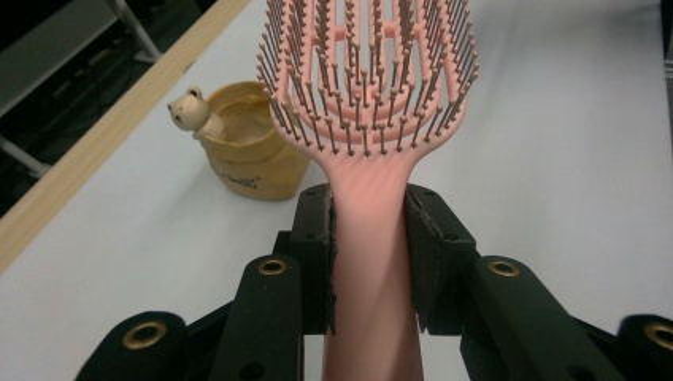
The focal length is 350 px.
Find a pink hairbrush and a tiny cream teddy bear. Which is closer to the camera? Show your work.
Pink hairbrush: at (386, 118), depth ≈ 9.4 cm
Tiny cream teddy bear: at (194, 118), depth ≈ 24.0 cm
Compare the depths: 9.4 < 24.0
Closer: pink hairbrush
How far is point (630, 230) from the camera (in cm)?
24.2
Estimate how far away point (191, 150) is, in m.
0.360
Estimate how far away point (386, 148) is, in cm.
9.2
